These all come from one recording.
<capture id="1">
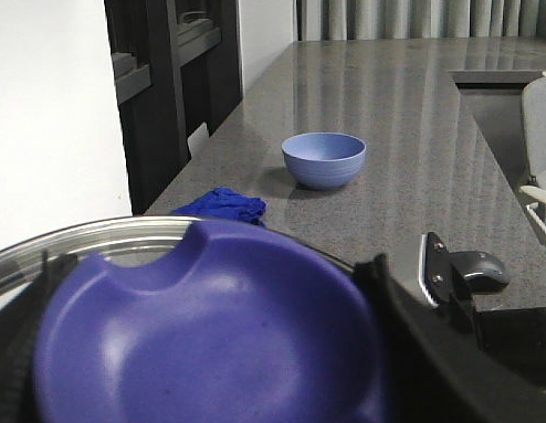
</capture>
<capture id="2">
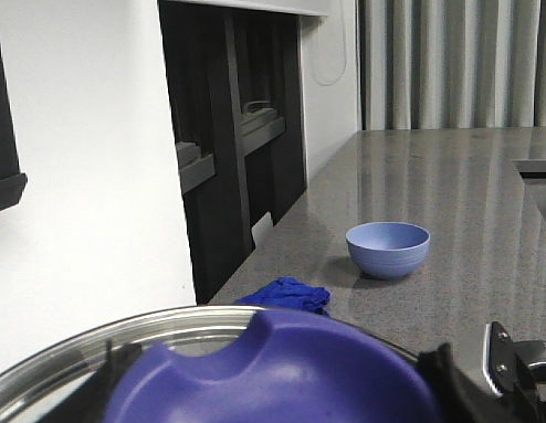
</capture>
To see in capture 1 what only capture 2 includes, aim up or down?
up
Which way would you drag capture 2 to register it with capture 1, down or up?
up
